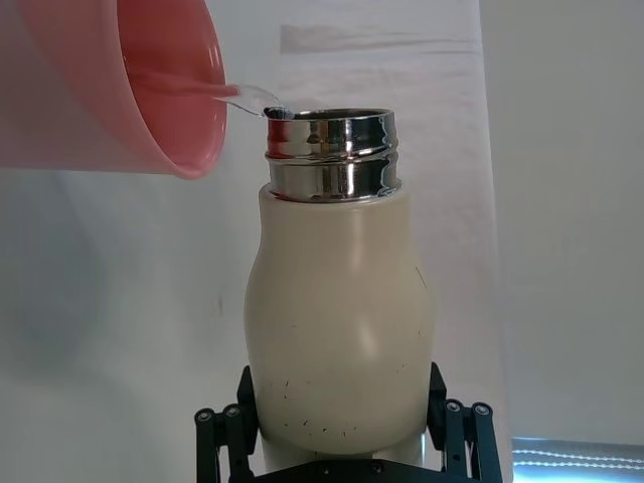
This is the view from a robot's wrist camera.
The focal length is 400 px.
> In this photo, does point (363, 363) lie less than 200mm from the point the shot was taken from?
yep
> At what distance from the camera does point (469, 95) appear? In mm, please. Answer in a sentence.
In this image, the depth of point (469, 95) is roughly 588mm.
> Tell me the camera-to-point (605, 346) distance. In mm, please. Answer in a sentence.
In camera coordinates, point (605, 346) has a depth of 638mm.
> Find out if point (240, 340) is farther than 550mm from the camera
nope
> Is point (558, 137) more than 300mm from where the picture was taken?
yep
